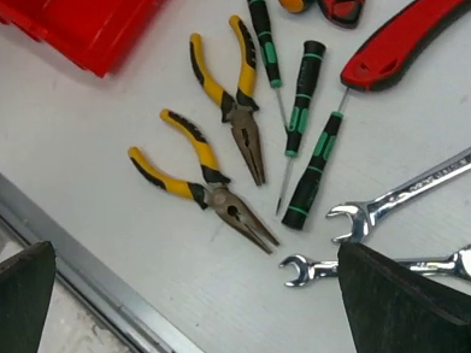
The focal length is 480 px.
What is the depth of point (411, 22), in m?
0.354
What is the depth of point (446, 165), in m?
0.333
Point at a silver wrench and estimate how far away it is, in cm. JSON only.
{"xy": [460, 264], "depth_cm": 31.2}
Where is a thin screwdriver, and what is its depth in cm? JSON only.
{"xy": [305, 194], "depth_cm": 35.7}
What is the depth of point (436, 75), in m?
0.355
